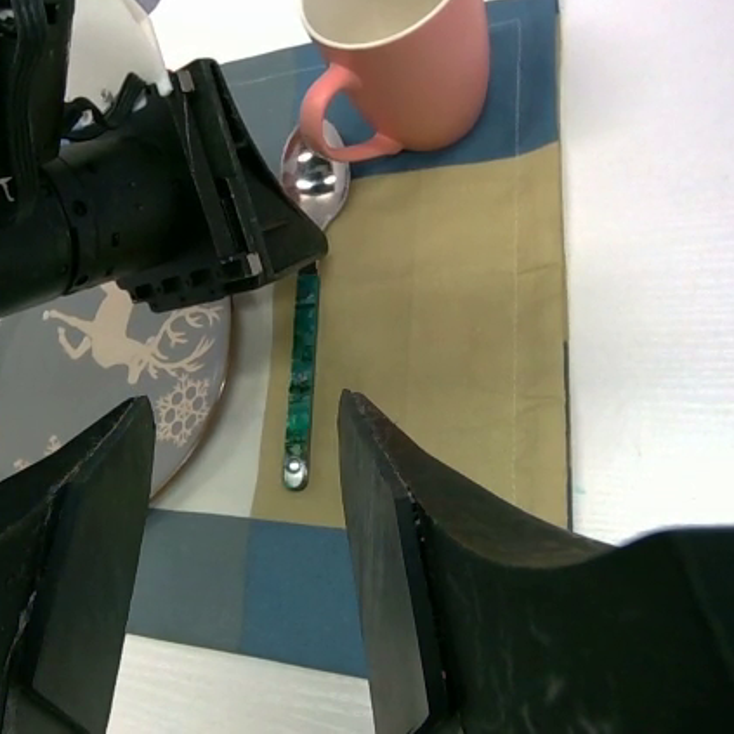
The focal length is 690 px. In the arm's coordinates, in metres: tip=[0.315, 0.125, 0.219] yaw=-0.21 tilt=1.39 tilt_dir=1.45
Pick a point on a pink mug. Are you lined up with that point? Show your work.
Pink mug: at (391, 6)
Going straight down, the gripper lands at: (449, 549)
Error right in the picture: about 0.022 m (as if seen from straight overhead; perspective puts the point's pixel left of the landing spot)
Error up in the picture: about 0.257 m
Picture right, in the arm's axes = (cos(yaw), sin(yaw)) = (cos(-0.21), sin(-0.21)) = (0.978, -0.208)
Picture up, in the arm's axes = (-sin(yaw), cos(yaw)) = (0.208, 0.978)
Move = error right * picture right + error up * picture up = 0.022 * (0.978, -0.208) + 0.257 * (0.208, 0.978) = (0.075, 0.247) m
New position = tip + move = (0.315, 0.125) + (0.075, 0.247) = (0.390, 0.372) m
Length of the move = sqrt(0.075^2 + 0.247^2) = 0.258 m
Lined up (within 0.02 m)? 0.258 >= 0.02, so no
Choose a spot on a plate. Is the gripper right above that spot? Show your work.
Plate: at (44, 370)
Going straight down, the gripper lands at: (449, 549)
Error right in the picture: about -0.239 m
Error up in the picture: about 0.129 m
Picture right, in the arm's axes = (cos(yaw), sin(yaw)) = (cos(-0.21), sin(-0.21)) = (0.978, -0.208)
Picture up, in the arm's axes = (-sin(yaw), cos(yaw)) = (0.208, 0.978)
Move = error right * picture right + error up * picture up = -0.239 * (0.978, -0.208) + 0.129 * (0.208, 0.978) = (-0.207, 0.176) m
New position = tip + move = (0.315, 0.125) + (-0.207, 0.176) = (0.108, 0.301) m
Length of the move = sqrt((-0.207)^2 + 0.176^2) = 0.272 m
Lined up (within 0.02 m)? 0.272 >= 0.02, so no
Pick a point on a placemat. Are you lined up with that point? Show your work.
Placemat: at (445, 269)
Going straight down, the gripper lands at: (449, 549)
Error right in the picture: about 0.017 m
Error up in the picture: about 0.136 m
Picture right, in the arm's axes = (cos(yaw), sin(yaw)) = (cos(-0.21), sin(-0.21)) = (0.978, -0.208)
Picture up, in the arm's axes = (-sin(yaw), cos(yaw)) = (0.208, 0.978)
Move = error right * picture right + error up * picture up = 0.017 * (0.978, -0.208) + 0.136 * (0.208, 0.978) = (0.045, 0.129) m
New position = tip + move = (0.315, 0.125) + (0.045, 0.129) = (0.360, 0.254) m
Length of the move = sqrt(0.045^2 + 0.129^2) = 0.137 m
Lined up (within 0.02 m)? 0.137 >= 0.02, so no
